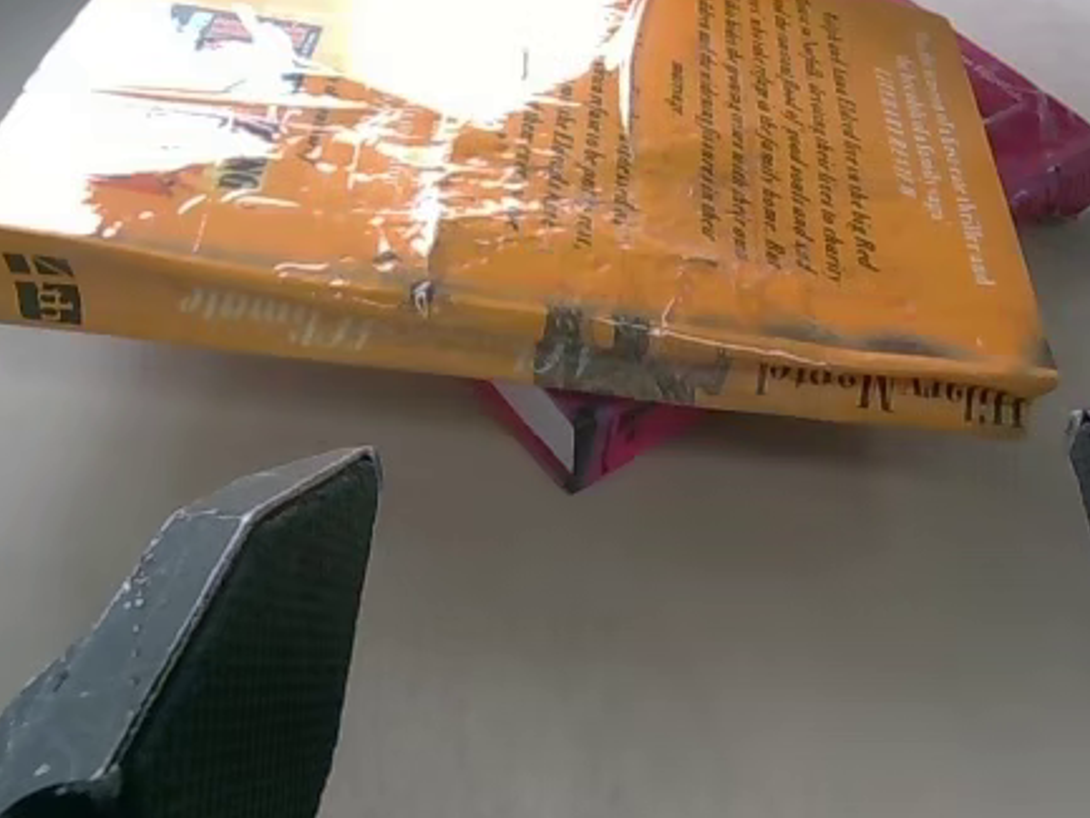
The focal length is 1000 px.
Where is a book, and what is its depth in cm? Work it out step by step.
Location: (507, 192)
Edges: (23, 88), (1009, 214)
Size in pixels = √((1009 - 23)² + (214 - 88)²) = 994 px
True size ≈ 22.1 cm
Distance = focal length · true size / size in pixels = 1000 · 22.1 / 994 = 22.2 cm
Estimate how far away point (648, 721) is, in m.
0.198
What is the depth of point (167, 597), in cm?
6.7
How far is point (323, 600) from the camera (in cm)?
8.5
